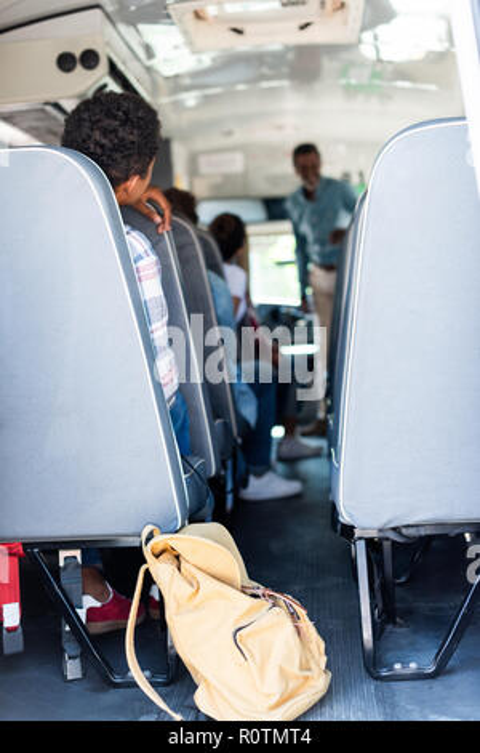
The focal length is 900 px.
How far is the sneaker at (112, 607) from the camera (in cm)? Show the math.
Edge pixels: (82, 611), (143, 611)
Actual size across the view ≈ 17.9 cm
Size in the image = 143 - 82 = 61 px
Depth = focal length × actual size / size in the image = 900 × 17.9 / 61 = 264.1 cm
